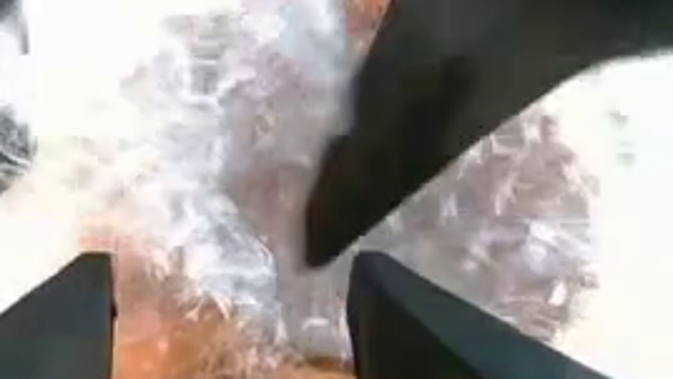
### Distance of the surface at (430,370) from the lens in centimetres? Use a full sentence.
From where the picture was taken, the surface at (430,370) is about 8.6 centimeters away.

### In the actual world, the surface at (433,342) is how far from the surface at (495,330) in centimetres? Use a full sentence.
distance from the surface at (433,342) to the surface at (495,330) is roughly 0.7 centimeters

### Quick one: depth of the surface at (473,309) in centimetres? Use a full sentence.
Measured from the camera, the surface at (473,309) is 9.4 centimeters away.

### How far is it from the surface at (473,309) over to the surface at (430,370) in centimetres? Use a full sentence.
Between the surface at (473,309) and the surface at (430,370), the distance is 1.1 centimeters.

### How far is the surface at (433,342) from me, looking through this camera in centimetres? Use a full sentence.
From the lens, the surface at (433,342) is about 8.5 centimeters away.

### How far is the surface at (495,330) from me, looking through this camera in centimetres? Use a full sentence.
The camera's distance to the surface at (495,330) comes out to 8.8 centimeters.

